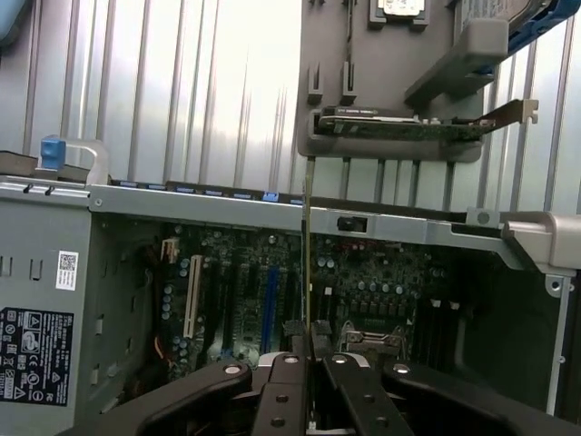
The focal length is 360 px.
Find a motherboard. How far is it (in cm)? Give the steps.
Pixel: (232, 286)
Edges: (159, 301), (417, 312)
Apparent span = √((417 - 159)² + (312 - 301)²) = 258 px
Actual span ≈ 28.2 cm
Depth = focal length · actual span / apparent span = 360 · 28.2 / 258 = 39.3 cm
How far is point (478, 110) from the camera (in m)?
0.396
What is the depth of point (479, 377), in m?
0.350
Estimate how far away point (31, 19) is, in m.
0.387
